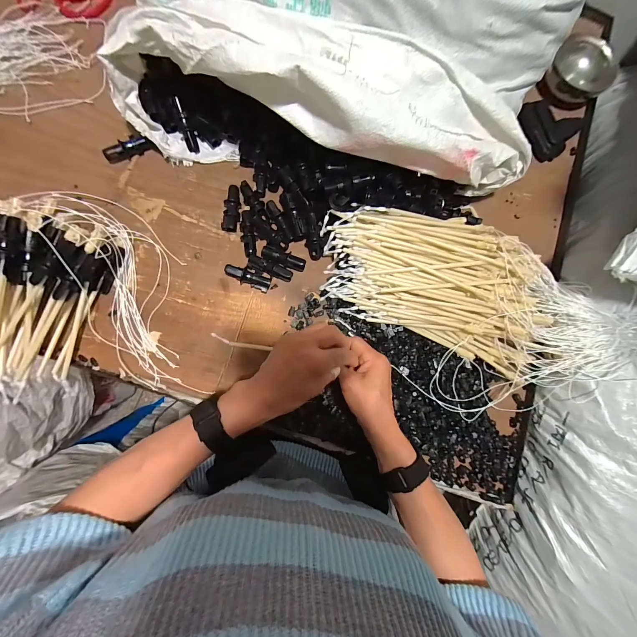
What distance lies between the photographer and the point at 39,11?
1.407 ft

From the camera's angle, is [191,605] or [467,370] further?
[467,370]

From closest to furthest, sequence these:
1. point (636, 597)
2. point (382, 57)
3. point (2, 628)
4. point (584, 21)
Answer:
point (2, 628), point (382, 57), point (636, 597), point (584, 21)

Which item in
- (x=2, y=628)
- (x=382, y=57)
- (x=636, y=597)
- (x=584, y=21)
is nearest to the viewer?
(x=2, y=628)

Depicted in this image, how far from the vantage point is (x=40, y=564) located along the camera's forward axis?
201mm

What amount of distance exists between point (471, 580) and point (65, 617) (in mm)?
335

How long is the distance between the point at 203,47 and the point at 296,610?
1.537ft

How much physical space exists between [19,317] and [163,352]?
16.6cm

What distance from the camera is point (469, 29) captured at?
302 millimetres

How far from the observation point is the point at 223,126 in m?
0.435

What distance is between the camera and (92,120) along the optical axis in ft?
1.410

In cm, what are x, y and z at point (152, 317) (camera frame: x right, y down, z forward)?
(-23.1, -0.1, 40.4)

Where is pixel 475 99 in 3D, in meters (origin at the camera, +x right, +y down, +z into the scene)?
(0.181, -0.252, 0.336)

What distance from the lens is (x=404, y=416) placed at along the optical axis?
41.2 cm

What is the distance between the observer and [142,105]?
1.297 feet

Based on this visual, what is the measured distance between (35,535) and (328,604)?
0.216 m

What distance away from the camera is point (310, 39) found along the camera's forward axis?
1.008 ft

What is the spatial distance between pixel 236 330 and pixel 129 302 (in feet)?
0.491

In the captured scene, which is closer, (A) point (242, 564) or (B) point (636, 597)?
(A) point (242, 564)

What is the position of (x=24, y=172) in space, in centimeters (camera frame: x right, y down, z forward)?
(-41.2, -20.5, 40.8)

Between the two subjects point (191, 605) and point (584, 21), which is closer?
point (191, 605)

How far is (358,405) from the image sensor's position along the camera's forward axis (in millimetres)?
327

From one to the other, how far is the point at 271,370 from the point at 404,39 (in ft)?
1.223
